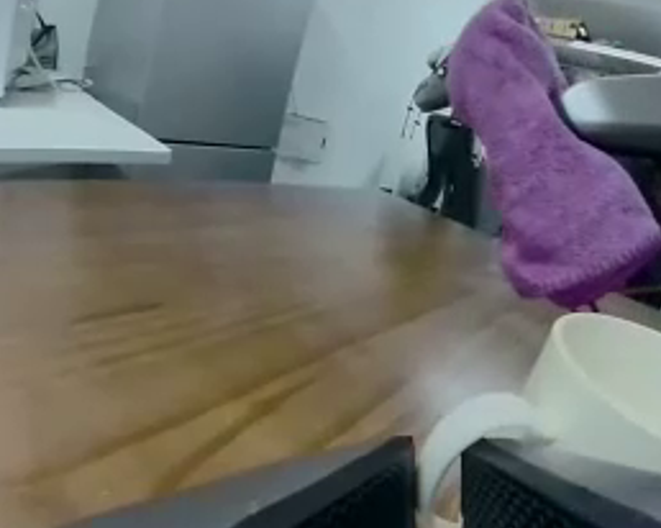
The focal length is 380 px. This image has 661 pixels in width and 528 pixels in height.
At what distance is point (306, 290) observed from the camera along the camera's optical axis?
31.9 centimetres

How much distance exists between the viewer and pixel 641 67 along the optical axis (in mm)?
2076

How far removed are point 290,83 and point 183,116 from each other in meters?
0.44

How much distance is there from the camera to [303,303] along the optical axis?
29.9 centimetres

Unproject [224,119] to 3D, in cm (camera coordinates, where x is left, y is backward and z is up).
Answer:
(35.8, -123.6, 46.4)

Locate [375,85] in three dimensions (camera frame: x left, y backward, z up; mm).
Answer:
(-228, -2106, 1032)

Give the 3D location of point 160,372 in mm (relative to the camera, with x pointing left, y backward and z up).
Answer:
(91, -202, -57)

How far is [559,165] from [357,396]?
0.16 m

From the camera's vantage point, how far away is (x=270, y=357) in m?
0.23

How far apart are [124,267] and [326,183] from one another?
77.09 inches

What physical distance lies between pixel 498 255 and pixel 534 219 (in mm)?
454

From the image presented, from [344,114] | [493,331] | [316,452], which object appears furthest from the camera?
[344,114]

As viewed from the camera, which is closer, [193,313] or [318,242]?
[193,313]

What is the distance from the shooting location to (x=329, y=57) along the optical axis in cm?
182.3

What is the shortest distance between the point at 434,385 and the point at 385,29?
2.22 metres

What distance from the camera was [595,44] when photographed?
2.27 m

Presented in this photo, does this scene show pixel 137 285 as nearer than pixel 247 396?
No

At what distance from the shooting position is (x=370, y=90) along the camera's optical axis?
2091 millimetres

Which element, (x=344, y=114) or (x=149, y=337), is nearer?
(x=149, y=337)

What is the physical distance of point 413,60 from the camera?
2.20m

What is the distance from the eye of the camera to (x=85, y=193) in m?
0.41

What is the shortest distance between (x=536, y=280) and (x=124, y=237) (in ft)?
1.09

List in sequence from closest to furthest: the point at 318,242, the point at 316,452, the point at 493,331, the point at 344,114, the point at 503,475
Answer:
the point at 503,475
the point at 316,452
the point at 493,331
the point at 318,242
the point at 344,114
